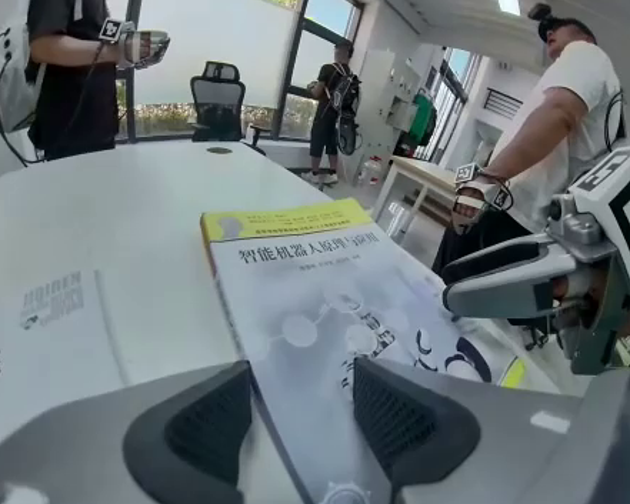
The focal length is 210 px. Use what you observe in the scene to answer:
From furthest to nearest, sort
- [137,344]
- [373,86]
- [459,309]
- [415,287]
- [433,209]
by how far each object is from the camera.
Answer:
[433,209], [373,86], [415,287], [459,309], [137,344]

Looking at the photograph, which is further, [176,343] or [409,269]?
[409,269]

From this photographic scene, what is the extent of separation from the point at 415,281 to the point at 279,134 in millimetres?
2893

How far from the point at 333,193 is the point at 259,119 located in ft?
4.20

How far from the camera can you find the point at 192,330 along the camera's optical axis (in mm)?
114

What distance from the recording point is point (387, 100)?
2.40m

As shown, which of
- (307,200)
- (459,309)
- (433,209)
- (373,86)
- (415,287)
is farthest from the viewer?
(433,209)

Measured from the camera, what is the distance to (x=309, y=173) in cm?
286.8

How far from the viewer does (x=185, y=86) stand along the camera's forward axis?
1.57 meters

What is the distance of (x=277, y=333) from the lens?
4.98 inches

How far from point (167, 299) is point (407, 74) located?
3545 mm

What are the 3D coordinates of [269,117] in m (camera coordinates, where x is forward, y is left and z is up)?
(2.369, 0.539, 1.658)

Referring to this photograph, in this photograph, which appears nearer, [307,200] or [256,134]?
[307,200]

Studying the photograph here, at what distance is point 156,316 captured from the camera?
11.2cm

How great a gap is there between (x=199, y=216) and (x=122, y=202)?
109 millimetres

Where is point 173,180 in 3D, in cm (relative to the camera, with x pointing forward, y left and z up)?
(27.3, 20.8, 10.8)

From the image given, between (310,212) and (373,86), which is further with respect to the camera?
(373,86)

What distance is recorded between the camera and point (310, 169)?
295.6 cm

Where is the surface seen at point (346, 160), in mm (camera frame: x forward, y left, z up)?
(2839, -441, 1259)

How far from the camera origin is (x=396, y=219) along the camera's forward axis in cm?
252.3

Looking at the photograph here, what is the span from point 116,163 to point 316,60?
3023 mm

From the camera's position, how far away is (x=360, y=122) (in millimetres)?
2548

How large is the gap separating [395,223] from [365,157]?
106.3cm
